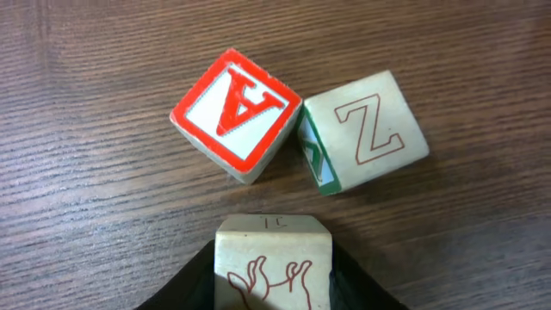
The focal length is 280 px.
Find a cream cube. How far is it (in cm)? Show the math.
Position in the image: (274, 248)
Edges: (214, 262), (331, 262)
Size in the image = 331 − 214 = 117 px
Real size ≈ 3.1 cm
Distance = focal length × real size ÷ size in the image = 280 × 3.1 ÷ 117 = 7.4 cm
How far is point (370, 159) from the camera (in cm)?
8.3
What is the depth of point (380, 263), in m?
0.106
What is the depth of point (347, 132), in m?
0.084
